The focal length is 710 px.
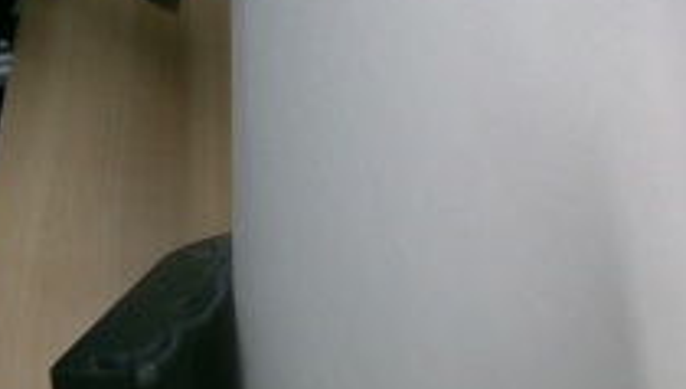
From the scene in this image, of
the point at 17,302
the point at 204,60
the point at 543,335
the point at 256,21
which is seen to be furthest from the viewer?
the point at 204,60

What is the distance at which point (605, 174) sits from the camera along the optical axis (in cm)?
6.3

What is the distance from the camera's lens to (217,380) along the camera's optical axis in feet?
0.254

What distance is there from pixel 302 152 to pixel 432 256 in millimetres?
18

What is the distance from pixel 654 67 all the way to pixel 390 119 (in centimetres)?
2.6

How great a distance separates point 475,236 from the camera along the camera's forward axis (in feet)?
0.208

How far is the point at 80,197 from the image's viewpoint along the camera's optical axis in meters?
0.287

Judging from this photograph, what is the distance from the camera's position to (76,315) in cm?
25.5

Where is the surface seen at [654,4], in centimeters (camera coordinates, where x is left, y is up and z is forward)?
(-3.0, 1.8, 6.6)

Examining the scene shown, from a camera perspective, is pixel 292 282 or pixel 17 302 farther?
pixel 17 302

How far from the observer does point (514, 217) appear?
63 mm

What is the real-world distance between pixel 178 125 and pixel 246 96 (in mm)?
225

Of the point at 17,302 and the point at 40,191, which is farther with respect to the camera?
the point at 40,191

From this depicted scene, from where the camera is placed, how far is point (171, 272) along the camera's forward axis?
86mm

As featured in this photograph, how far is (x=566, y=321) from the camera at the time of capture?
6.1cm

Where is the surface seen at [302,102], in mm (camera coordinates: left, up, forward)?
(4, 9, 74)

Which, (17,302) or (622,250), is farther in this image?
(17,302)

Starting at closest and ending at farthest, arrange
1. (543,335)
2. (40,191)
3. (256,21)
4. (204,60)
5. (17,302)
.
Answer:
(543,335) → (256,21) → (17,302) → (40,191) → (204,60)

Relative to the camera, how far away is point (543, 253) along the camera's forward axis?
6.2 centimetres

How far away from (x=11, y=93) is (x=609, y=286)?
31.8cm

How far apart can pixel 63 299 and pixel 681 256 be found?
0.782 feet

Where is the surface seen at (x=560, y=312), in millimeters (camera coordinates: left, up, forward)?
(-19, -10, 61)
